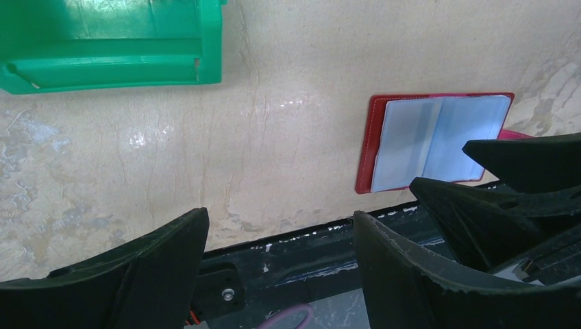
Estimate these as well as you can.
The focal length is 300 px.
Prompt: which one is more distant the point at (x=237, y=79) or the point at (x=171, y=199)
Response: the point at (x=171, y=199)

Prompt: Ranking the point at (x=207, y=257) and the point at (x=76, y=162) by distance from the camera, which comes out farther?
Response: the point at (x=207, y=257)

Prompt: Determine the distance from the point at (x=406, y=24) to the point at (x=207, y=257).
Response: 285 mm

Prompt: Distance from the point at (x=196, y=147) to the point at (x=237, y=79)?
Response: 66 mm

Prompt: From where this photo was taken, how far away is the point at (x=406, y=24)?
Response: 239 mm

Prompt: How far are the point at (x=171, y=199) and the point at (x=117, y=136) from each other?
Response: 70 mm

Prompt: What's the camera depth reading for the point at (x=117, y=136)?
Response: 225 mm

